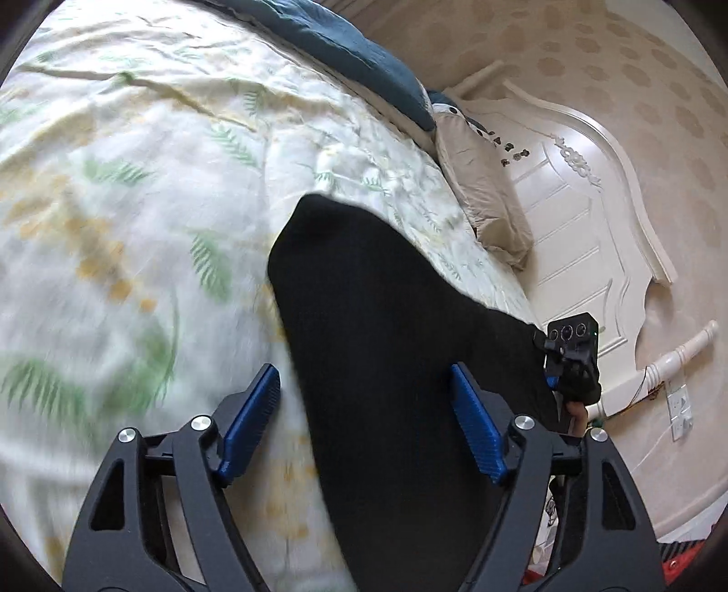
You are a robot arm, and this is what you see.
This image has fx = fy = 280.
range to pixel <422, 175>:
559 mm
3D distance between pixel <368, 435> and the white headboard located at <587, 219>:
1016 mm
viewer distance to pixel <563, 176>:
777 mm
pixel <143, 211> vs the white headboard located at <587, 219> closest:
Pixel <143, 211>
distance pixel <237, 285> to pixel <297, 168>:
136 mm
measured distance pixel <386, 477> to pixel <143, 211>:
167 mm
